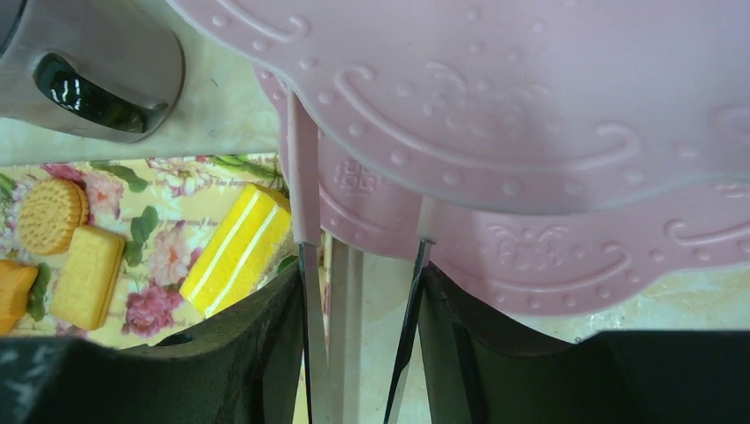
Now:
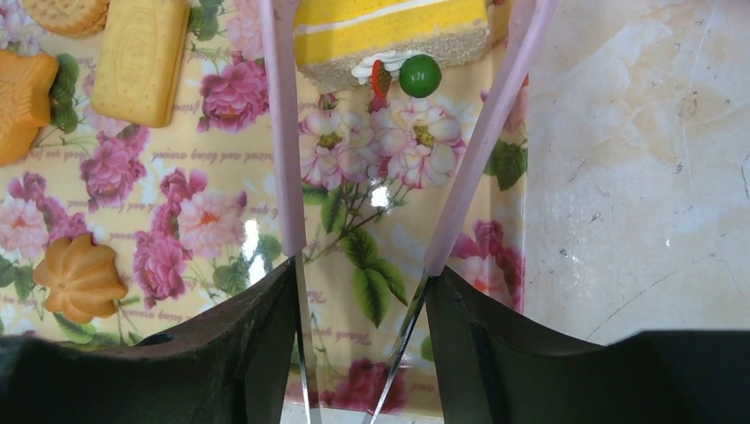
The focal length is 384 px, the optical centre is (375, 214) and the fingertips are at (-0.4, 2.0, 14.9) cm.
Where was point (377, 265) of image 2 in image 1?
out of view
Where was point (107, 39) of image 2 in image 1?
[66, 263]
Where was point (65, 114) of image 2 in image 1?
[37, 306]
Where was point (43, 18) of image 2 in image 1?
[29, 246]
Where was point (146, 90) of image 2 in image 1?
[86, 304]
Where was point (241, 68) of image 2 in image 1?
[153, 291]
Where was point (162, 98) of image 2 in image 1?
[96, 310]
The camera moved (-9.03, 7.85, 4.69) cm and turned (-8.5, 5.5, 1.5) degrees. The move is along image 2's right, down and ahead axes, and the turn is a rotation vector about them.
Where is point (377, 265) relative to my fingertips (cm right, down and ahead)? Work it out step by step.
Match in image 1: out of view, so can't triangulate
Estimated depth ≈ 15.8 cm
Right of the camera = (x − centre x) × depth ÷ focal length = (377 − 375) × 15.8 ÷ 384 = 0.1 cm
Down from the camera = (y − centre y) × depth ÷ focal length = (265 − 214) × 15.8 ÷ 384 = 2.1 cm
Offset = (right, down, depth) − fingertips = (0.1, 2.1, 15.8) − (-0.4, 2.0, 14.9) = (0.5, 0.1, 0.9) cm
Between the fingers? maybe
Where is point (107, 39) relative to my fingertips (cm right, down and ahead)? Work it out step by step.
Match in image 1: (66, 263)
Lens distortion: small
Corrected for the turn = (66, 263) rotated by (8.5, -5.5, -1.5) degrees = (4, 217)
Shift in y = 217 − 39 = 178 px
Pixels from centre = 217 − 214 = 3 px
Depth = (focal length × move down − pixels from centre × move ahead) ÷ shift = (384 × 7.85 − 3 × 4.69) ÷ 178 = (3014.4 − 14.07) ÷ 178 = 3000.33 ÷ 178 = 16.9 cm
Right of the camera ≈ -12.0 cm
Down from the camera ≈ -7.9 cm
Offset = (right, down, depth) − fingertips = (-12.0, -7.9, 16.9) − (-0.4, 2.0, 14.9) = (-11.6, -9.9, 2.0) cm
Between the fingers? no
